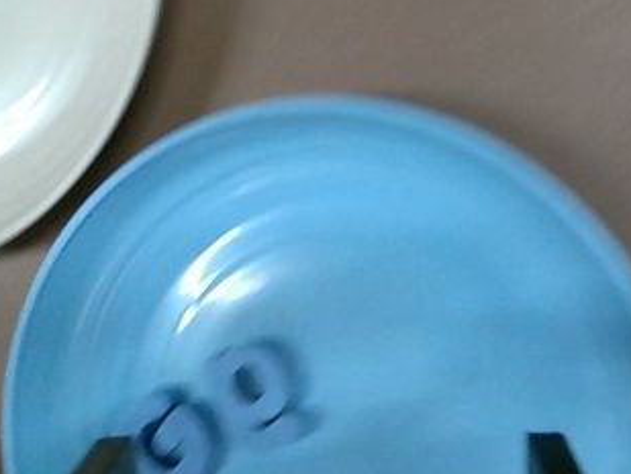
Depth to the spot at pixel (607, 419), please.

Approximately 21.6cm.

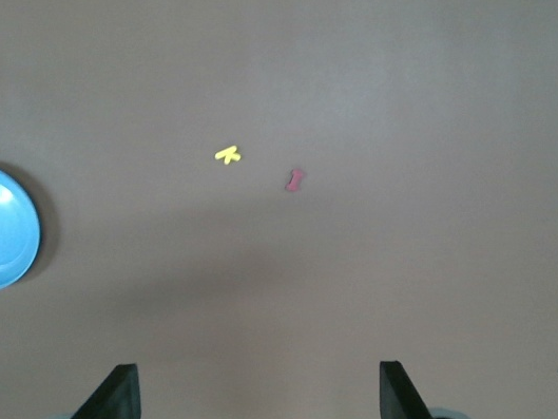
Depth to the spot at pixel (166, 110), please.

Approximately 60.7cm.

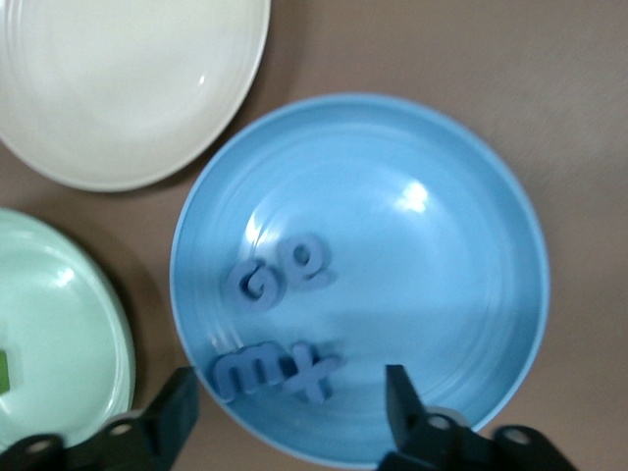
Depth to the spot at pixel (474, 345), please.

Approximately 20.3cm.

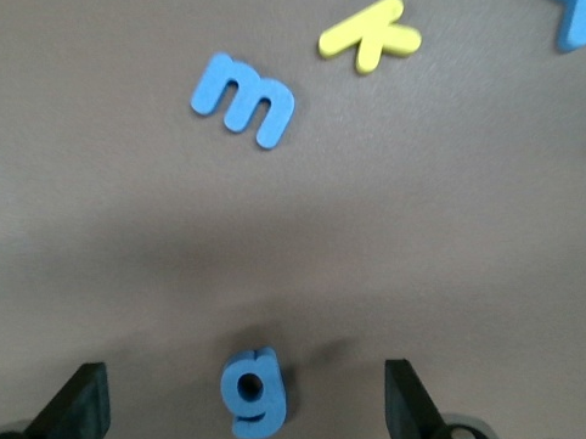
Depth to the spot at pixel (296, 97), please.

Approximately 17.9cm.

